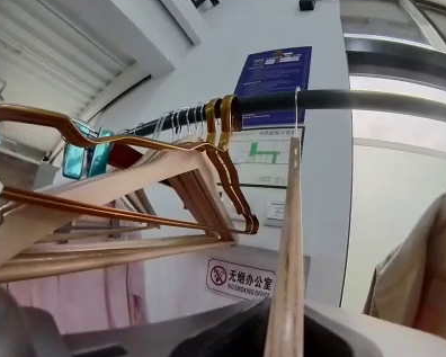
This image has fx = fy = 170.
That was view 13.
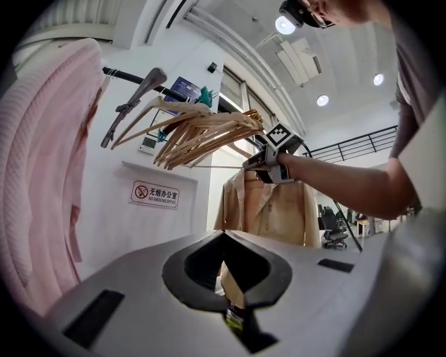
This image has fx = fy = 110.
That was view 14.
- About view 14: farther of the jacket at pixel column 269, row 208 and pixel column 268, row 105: pixel column 268, row 105
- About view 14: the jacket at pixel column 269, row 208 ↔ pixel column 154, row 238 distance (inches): 23.0
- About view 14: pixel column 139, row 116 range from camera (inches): 10.5
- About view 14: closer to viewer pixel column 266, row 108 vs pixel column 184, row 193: pixel column 184, row 193
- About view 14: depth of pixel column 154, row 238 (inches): 18.2
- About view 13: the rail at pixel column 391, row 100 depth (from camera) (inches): 5.1
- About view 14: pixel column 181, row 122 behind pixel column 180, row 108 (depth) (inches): 5.6
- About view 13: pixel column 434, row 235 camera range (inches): 4.1
